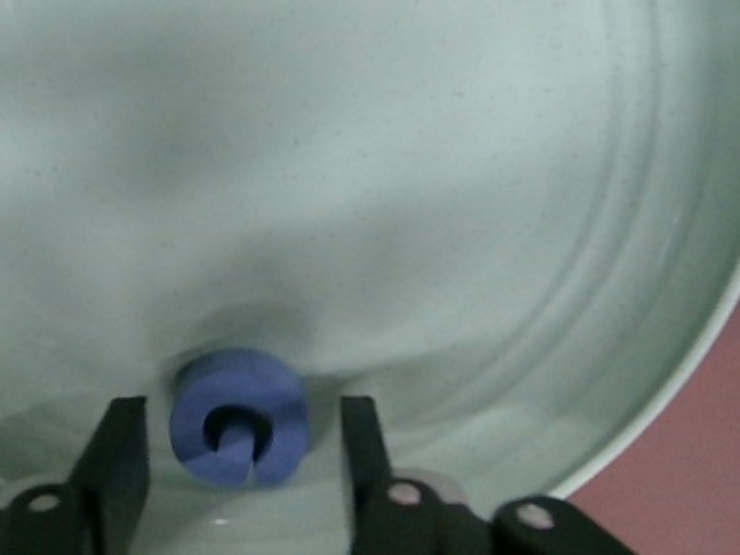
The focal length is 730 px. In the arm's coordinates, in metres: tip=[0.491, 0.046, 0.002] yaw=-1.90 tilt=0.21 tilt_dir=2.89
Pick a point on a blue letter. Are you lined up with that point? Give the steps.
Blue letter: at (235, 420)
Spot straight below the gripper: (241, 433)
Offset right in the image ≈ -0.001 m
Offset up in the image ≈ 0.006 m
Image right, in the arm's axes = (cos(yaw), sin(yaw)) = (cos(-1.90), sin(-1.90)) = (-0.323, -0.946)
Image up, in the arm's axes = (-sin(yaw), cos(yaw)) = (0.946, -0.323)
Move = offset right × image right + offset up × image up = -0.001 × (-0.323, -0.946) + 0.006 × (0.946, -0.323) = (0.006, -0.001) m
New position = tip + move = (0.491, 0.046) + (0.006, -0.001) = (0.497, 0.045) m
Length of the move = √(0.006² + (-0.001)²) = 0.006 m
Lined up (within 0.02 m)? 0.006 < 0.02, so yes
